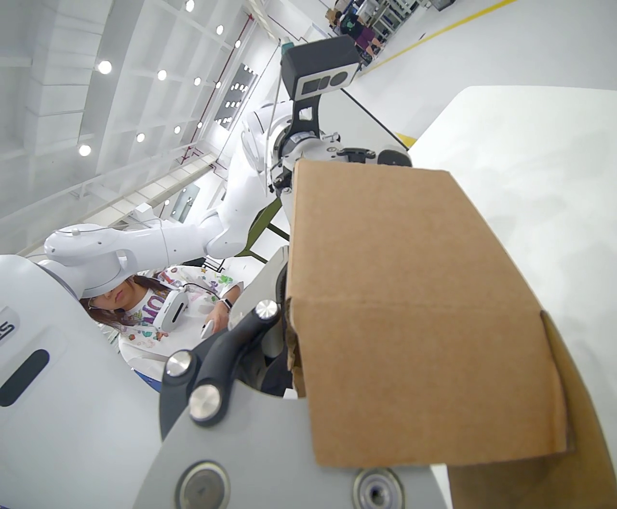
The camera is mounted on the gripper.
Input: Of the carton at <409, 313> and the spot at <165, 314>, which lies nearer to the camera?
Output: Should be the carton at <409, 313>.
